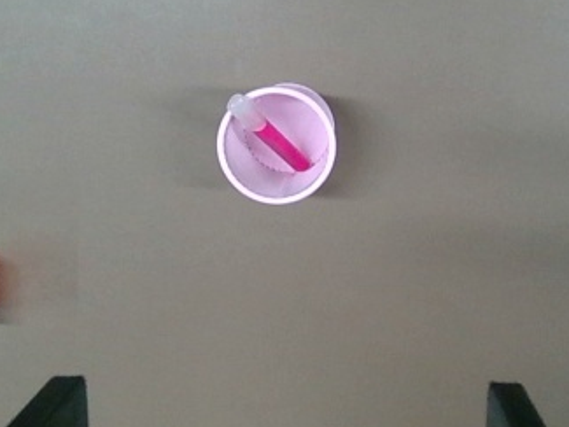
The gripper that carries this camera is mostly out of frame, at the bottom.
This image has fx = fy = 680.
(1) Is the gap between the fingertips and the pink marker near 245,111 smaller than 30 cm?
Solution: No
